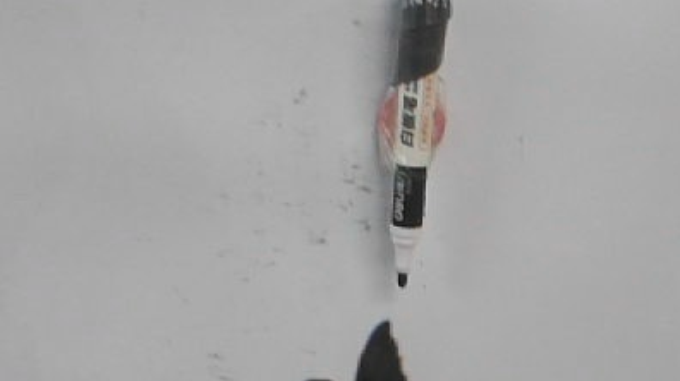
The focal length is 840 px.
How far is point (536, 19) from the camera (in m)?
0.36
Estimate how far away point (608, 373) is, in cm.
41.7
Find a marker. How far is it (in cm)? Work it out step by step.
Location: (412, 114)
Edges: (379, 120), (442, 129)
Size in the image = sqrt((442 - 379)^2 + (129 - 120)^2) = 64 px
Physical size: about 2.8 cm
Depth = focal length * physical size / size in the image = 840 * 2.8 / 64 = 36.8 cm
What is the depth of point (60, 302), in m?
0.41
